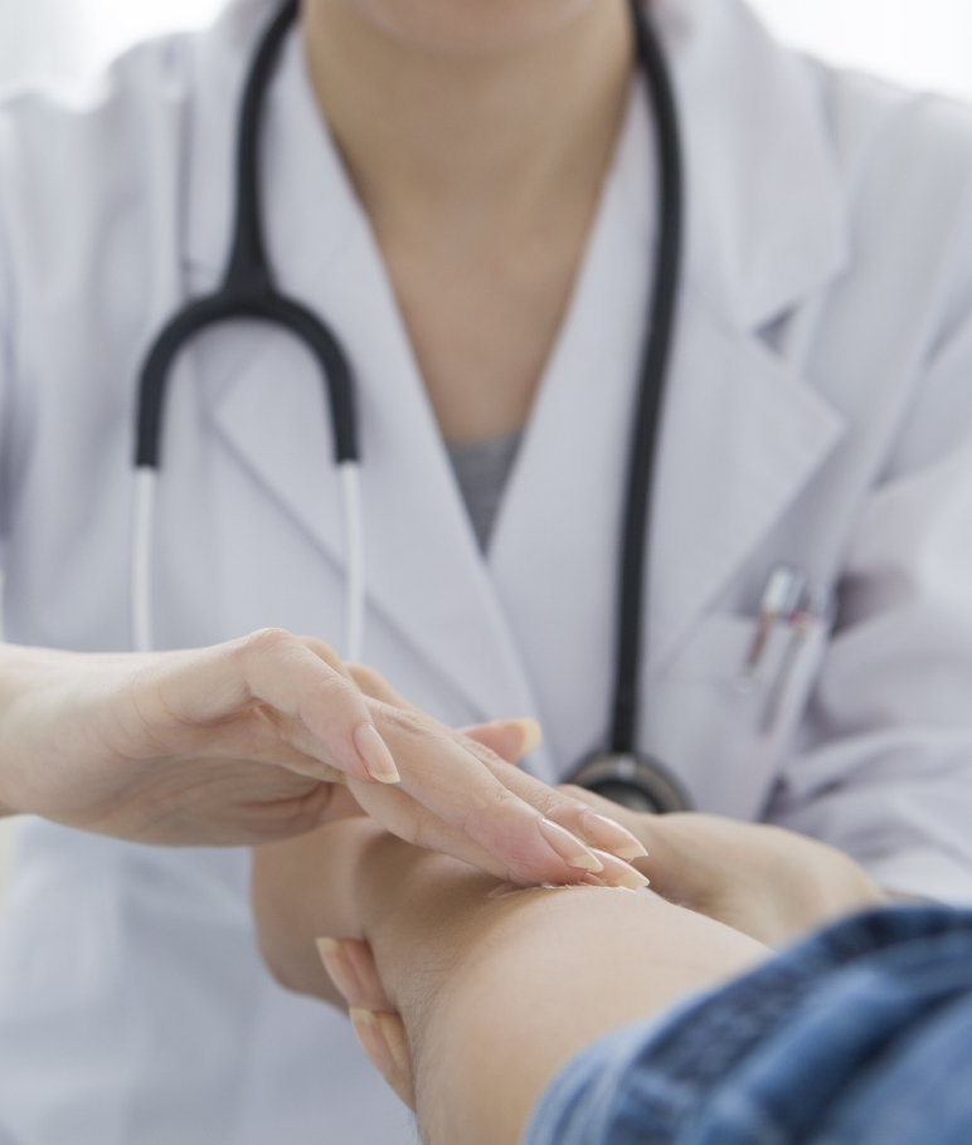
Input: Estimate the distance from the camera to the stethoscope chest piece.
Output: About 73.7 centimetres.
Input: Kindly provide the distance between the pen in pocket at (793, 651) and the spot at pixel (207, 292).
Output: About 31.0 centimetres.
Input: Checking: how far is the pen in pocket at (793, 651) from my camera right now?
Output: About 76.0 centimetres.
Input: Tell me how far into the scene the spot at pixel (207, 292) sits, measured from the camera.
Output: About 80.3 centimetres.
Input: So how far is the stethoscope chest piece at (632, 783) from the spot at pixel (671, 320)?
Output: About 21.0 centimetres.
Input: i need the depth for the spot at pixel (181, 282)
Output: About 80.4 centimetres.
